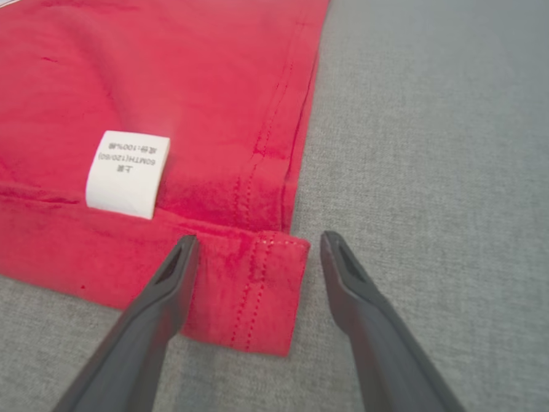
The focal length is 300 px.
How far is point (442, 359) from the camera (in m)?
0.094
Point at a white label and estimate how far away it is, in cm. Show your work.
Location: (127, 176)
Opposite edges: (118, 212), (134, 133)
Size in the image = √((134 − 118)² + (212 − 133)²) = 81 px
Actual size ≈ 3.1 cm
Distance from the camera = focal length × actual size ÷ size in the image = 300 × 3.1 ÷ 81 = 11.5 cm
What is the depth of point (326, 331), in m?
0.102
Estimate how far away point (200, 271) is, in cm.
10.4
